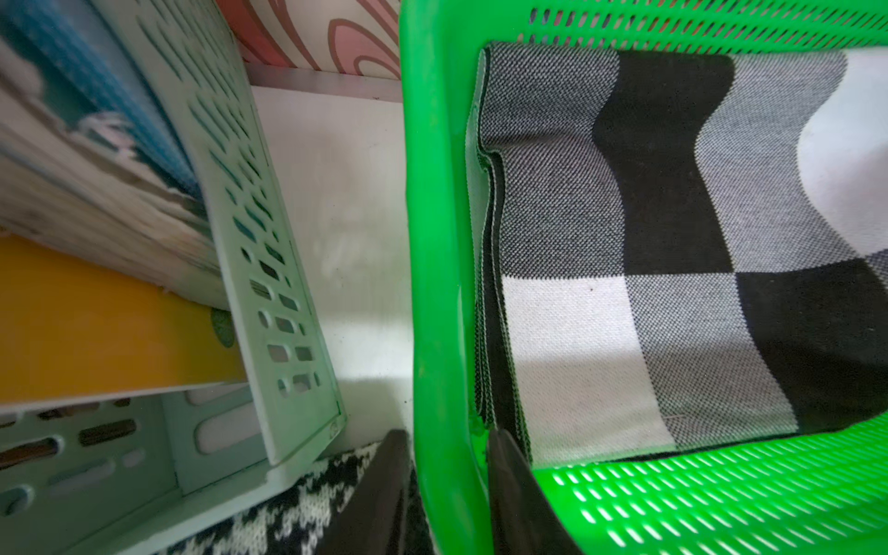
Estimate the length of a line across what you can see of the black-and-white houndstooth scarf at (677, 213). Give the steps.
Physical size ≈ 20.1 cm
Edge pixels: (677, 54), (677, 450)
Size in the image = 450 - 54 = 396 px
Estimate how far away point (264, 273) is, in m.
0.127
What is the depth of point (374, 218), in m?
0.202
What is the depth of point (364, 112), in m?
0.220
